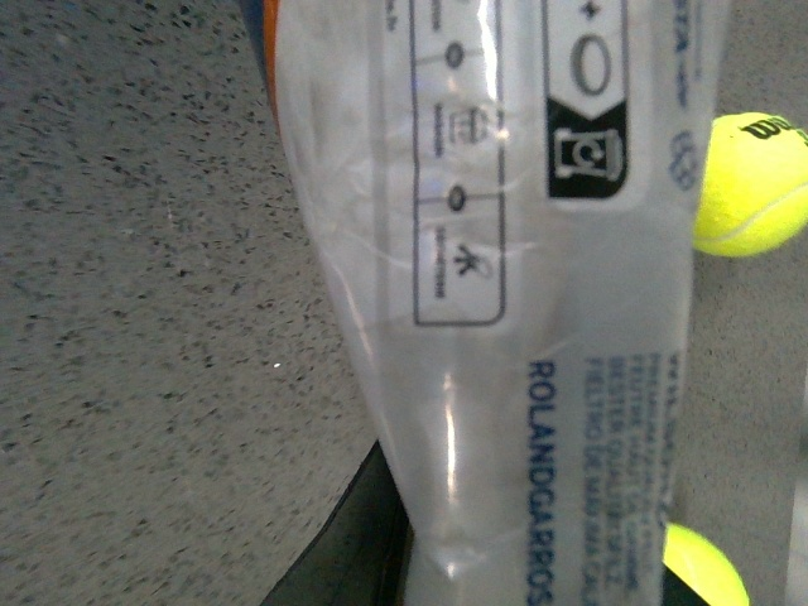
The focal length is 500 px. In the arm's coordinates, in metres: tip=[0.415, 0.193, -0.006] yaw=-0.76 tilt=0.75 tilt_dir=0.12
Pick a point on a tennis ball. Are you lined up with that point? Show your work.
Tennis ball: pixel (753, 208)
Going straight down, the gripper lands at: (289, 373)
Gap right in the image ≈ 0.190 m
Gap up in the image ≈ 0.074 m
Image right, in the arm's axes = (cos(yaw), sin(yaw)) = (cos(-0.76), sin(-0.76)) = (0.725, -0.689)
Image up, in the arm's axes = (-sin(yaw), cos(yaw)) = (0.689, 0.725)
Move = gap right × image right + gap up × image up = 0.190 × (0.725, -0.689) + 0.074 × (0.689, 0.725) = (0.189, -0.077) m
Target = tip + move = (0.415, 0.193) + (0.189, -0.077) = (0.604, 0.116) m
Length of the move = √(0.189² + (-0.077)²) = 0.204 m
Lined up (within 0.02 m)? 0.204 ≥ 0.02, so no
